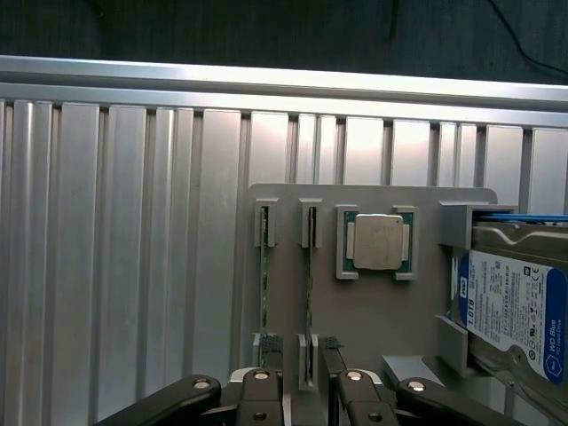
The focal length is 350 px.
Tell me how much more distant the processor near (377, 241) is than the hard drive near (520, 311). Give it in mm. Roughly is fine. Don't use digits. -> Seventy-two millimetres
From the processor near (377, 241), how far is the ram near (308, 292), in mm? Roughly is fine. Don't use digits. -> Sixty-eight millimetres
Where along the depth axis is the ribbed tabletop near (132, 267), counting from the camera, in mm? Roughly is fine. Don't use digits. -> Two hundred ninety-three millimetres
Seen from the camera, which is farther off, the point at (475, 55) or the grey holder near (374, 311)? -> The point at (475, 55)
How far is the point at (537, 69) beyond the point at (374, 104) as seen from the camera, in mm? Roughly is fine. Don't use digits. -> Eight hundred ninety-five millimetres
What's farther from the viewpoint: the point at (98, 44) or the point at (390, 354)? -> The point at (98, 44)
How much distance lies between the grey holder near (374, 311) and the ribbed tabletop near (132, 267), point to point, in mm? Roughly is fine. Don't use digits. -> Two hundred five millimetres
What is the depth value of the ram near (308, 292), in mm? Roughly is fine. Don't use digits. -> Two hundred seventy-nine millimetres
